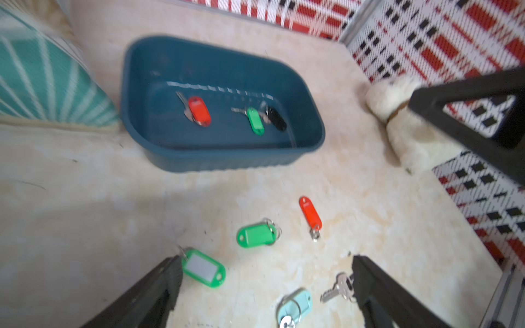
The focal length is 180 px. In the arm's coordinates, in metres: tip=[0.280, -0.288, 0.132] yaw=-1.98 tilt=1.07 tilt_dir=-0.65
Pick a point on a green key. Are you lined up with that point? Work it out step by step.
Green key: at (201, 267)
Spot straight below the gripper: (219, 275)
Gap right in the picture ≈ -0.020 m
Gap up in the picture ≈ 0.006 m
Picture right, in the arm's axes = (cos(yaw), sin(yaw)) = (cos(-1.98), sin(-1.98)) = (-0.398, -0.917)
Picture up, in the arm's axes = (-sin(yaw), cos(yaw)) = (0.917, -0.398)
Move = gap right × picture right + gap up × picture up = -0.020 × (-0.398, -0.917) + 0.006 × (0.917, -0.398) = (0.013, 0.016) m
Goal = tip + move = (0.280, -0.288) + (0.013, 0.016) = (0.293, -0.272) m
Length of the move = √(0.013² + 0.016²) = 0.021 m
Lined up (within 0.02 m)? 0.021 ≥ 0.02, so no
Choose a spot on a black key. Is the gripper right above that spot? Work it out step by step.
Black key: at (274, 116)
Spot straight below the gripper: (219, 275)
Gap right in the picture ≈ 0.067 m
Gap up in the picture ≈ 0.231 m
Picture right, in the arm's axes = (cos(yaw), sin(yaw)) = (cos(-1.98), sin(-1.98)) = (-0.398, -0.917)
Picture up, in the arm's axes = (-sin(yaw), cos(yaw)) = (0.917, -0.398)
Move = gap right × picture right + gap up × picture up = 0.067 × (-0.398, -0.917) + 0.231 × (0.917, -0.398) = (0.185, -0.153) m
Goal = tip + move = (0.280, -0.288) + (0.185, -0.153) = (0.465, -0.441) m
Length of the move = √(0.185² + (-0.153)²) = 0.240 m
Lined up (within 0.02 m)? 0.240 ≥ 0.02, so no
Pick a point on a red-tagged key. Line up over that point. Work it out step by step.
Red-tagged key: at (305, 203)
Spot straight below the gripper: (219, 275)
Gap right in the picture ≈ 0.117 m
Gap up in the picture ≈ 0.089 m
Picture right, in the arm's axes = (cos(yaw), sin(yaw)) = (cos(-1.98), sin(-1.98)) = (-0.398, -0.917)
Picture up, in the arm's axes = (-sin(yaw), cos(yaw)) = (0.917, -0.398)
Move = gap right × picture right + gap up × picture up = 0.117 × (-0.398, -0.917) + 0.089 × (0.917, -0.398) = (0.035, -0.143) m
Goal = tip + move = (0.280, -0.288) + (0.035, -0.143) = (0.315, -0.431) m
Length of the move = √(0.035² + (-0.143)²) = 0.147 m
Lined up before the move (within 0.02 m)? 0.147 ≥ 0.02, so no
